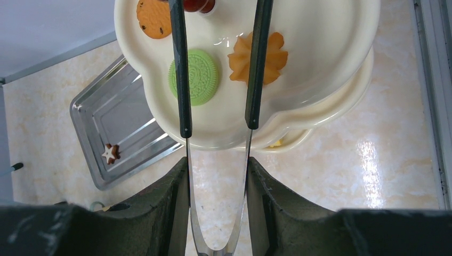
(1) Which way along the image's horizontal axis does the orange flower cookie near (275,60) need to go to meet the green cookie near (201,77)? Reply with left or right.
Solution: left
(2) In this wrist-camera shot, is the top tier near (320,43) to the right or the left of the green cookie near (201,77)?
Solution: right
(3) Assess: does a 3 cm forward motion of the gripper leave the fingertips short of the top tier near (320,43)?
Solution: yes
